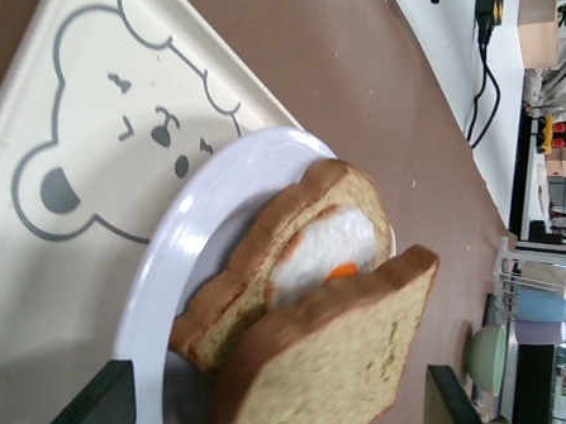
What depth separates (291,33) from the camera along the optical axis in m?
0.31

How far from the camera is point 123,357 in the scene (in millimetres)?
170

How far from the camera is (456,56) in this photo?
2.244 ft

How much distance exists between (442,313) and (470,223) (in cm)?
21.0

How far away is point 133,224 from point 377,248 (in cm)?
14.8

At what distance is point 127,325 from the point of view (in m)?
0.17

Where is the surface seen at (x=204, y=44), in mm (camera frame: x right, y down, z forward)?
(-37, -80, 235)

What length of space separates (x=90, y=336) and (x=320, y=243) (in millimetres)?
116

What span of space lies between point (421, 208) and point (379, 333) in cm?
34.6

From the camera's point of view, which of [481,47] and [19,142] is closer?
[19,142]

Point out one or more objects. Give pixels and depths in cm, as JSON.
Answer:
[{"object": "plate", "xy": [176, 263], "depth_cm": 18.9}, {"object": "egg slice", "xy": [328, 251], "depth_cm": 25.9}, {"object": "top slice", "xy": [322, 390], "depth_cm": 24.1}]

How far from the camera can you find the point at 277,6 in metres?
0.29

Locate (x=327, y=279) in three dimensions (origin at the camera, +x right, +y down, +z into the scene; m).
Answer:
(0.024, 0.035, 0.257)

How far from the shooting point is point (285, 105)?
1.013 feet

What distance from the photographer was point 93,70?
189mm

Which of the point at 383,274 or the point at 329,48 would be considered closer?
the point at 383,274

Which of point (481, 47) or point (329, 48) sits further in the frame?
point (481, 47)

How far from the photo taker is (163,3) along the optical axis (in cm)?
21.1
